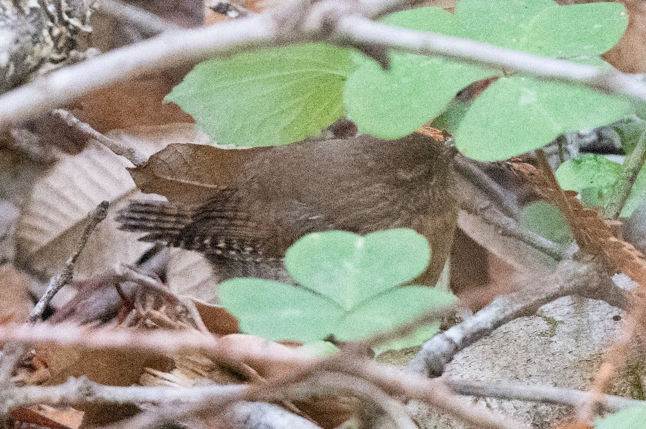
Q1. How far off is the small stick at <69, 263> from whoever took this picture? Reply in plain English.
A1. The small stick at <69, 263> sits 23.9 centimeters from the camera.

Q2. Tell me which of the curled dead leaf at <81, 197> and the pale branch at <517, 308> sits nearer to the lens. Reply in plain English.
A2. Between the curled dead leaf at <81, 197> and the pale branch at <517, 308>, the lens is nearest to the pale branch.

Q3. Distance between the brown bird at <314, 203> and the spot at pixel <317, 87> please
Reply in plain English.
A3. Measured point to point, the brown bird at <314, 203> and the spot at pixel <317, 87> are 3.3 centimeters apart.

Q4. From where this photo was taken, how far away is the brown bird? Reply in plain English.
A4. From the viewpoint of this photo, the brown bird is 22.8 centimeters away.

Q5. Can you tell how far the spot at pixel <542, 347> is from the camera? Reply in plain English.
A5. From the viewpoint of this photo, the spot at pixel <542, 347> is 22.1 centimeters away.

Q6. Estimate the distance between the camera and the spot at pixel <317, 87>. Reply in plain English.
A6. The distance between the camera and the spot at pixel <317, 87> comes out to 23.1 centimeters.

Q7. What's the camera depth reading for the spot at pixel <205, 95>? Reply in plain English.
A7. Looking through the camera, the spot at pixel <205, 95> is about 22.9 centimeters away.

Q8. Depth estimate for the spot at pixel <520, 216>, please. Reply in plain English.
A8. The picture puts the spot at pixel <520, 216> at a depth of 24.8 centimeters.

